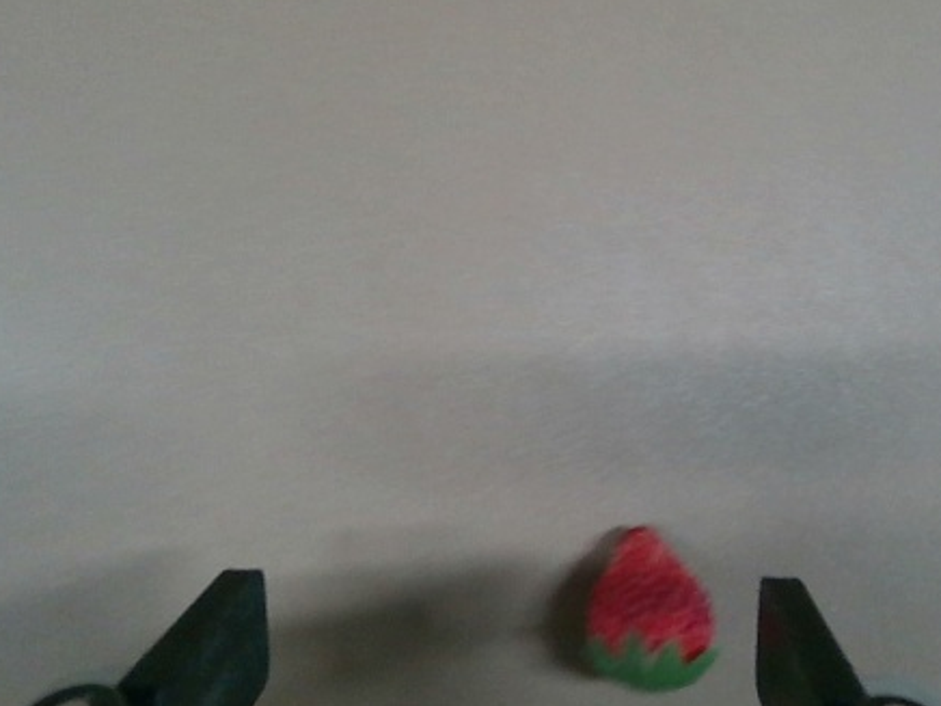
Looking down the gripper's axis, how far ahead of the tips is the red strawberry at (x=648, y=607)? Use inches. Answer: 1.1 inches
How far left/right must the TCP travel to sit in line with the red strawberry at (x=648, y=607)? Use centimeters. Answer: right: 2.9 centimeters
